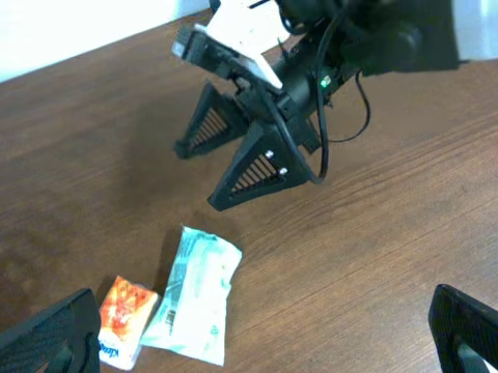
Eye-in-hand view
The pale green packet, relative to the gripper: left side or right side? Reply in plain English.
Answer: From what I can see, left.
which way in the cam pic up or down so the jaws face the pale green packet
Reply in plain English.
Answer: Go down to aim at the pale green packet.
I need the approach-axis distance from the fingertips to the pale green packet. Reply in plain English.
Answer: I'd say 15.6 cm.
